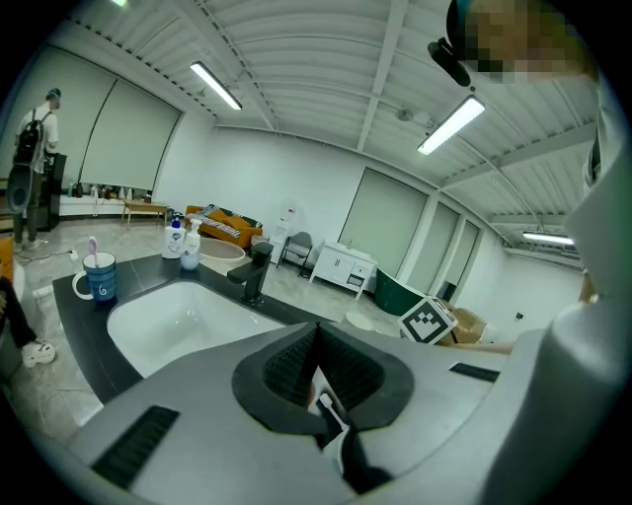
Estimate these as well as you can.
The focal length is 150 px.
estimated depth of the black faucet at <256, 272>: 38.6 cm
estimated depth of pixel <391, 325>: 217.6 cm
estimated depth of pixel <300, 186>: 309.4 cm
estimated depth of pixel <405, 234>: 314.0 cm
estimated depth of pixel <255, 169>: 313.5 cm
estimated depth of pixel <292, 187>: 311.5 cm
